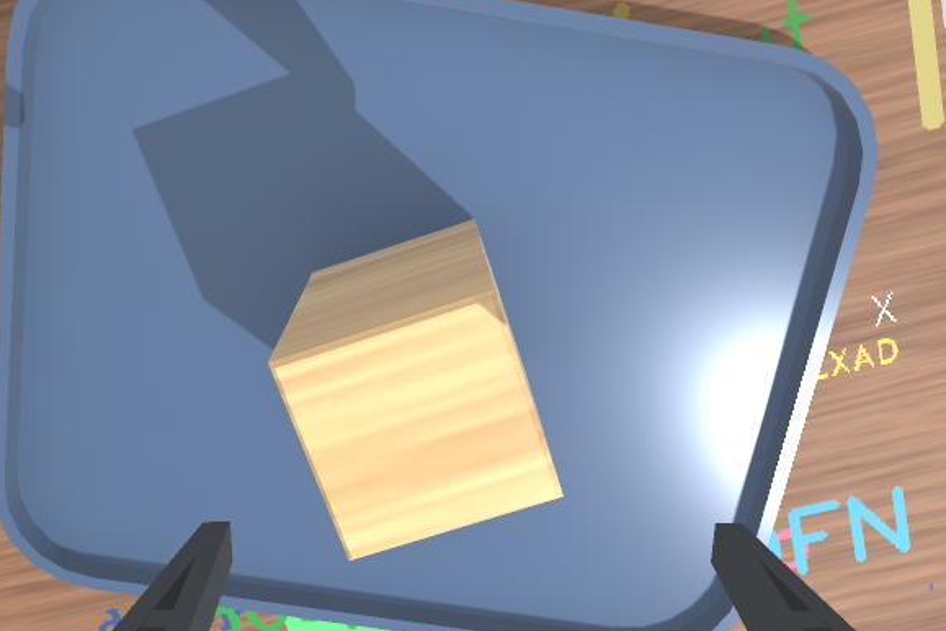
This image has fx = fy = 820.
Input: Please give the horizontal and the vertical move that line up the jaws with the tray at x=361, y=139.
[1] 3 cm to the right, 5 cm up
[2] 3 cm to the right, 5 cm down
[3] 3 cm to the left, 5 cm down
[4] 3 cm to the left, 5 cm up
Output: 4
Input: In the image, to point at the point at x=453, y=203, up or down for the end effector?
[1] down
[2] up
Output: 2
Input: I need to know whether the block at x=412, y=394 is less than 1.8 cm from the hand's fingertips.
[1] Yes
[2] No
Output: 2
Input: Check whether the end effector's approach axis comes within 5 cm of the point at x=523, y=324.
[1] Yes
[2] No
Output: 1
